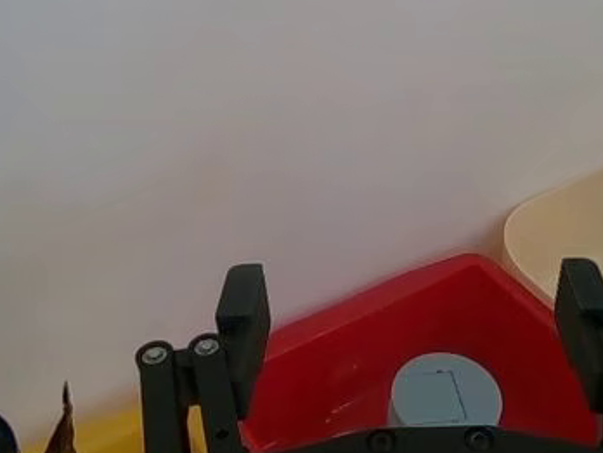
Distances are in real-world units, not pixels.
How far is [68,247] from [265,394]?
12.6cm

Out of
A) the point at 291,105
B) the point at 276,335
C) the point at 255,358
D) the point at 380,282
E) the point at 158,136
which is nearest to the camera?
the point at 255,358

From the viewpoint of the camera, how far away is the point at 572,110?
400mm

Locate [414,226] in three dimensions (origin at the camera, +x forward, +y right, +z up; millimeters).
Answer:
(380, 64, 0)

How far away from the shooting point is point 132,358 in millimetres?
325

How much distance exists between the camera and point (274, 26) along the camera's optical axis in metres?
0.273

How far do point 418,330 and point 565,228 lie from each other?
0.459ft

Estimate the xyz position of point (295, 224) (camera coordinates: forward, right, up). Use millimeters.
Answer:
(333, -2, 1)

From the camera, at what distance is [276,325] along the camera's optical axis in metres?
0.364

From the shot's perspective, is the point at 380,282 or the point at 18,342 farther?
the point at 380,282

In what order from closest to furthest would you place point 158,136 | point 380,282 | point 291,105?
point 158,136 → point 291,105 → point 380,282

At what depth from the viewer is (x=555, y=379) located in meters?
0.350

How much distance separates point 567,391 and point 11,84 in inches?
11.39

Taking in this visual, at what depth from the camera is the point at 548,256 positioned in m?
0.448

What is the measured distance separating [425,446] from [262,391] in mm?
246

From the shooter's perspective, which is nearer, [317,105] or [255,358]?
[255,358]

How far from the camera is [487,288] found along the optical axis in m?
0.380

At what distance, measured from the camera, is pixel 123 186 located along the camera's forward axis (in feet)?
0.910

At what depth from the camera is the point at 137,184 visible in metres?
0.280

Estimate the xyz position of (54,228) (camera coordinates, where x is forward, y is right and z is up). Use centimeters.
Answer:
(27.2, -9.2, -0.1)

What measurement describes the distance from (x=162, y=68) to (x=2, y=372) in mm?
141

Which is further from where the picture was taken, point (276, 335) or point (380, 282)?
point (380, 282)

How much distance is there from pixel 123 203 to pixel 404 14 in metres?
0.145
